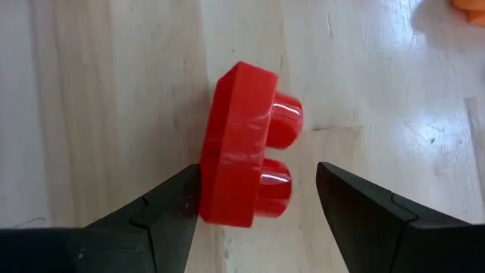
Q1. is the orange block at 474,21 left of the jaws
Yes or no?
A1. No

Q2. Which vertical adjustment, up or down in the camera picture, aims the jaws straight at the orange block at 474,21?
A2. Up

Q3. How far off are the gripper fingertips from the red two-stud block at 256,114?
A3. About 3.0 centimeters

Q4. In gripper-forward terms, how far away is the orange block at 474,21 from the tips?
A4. About 9.7 centimeters

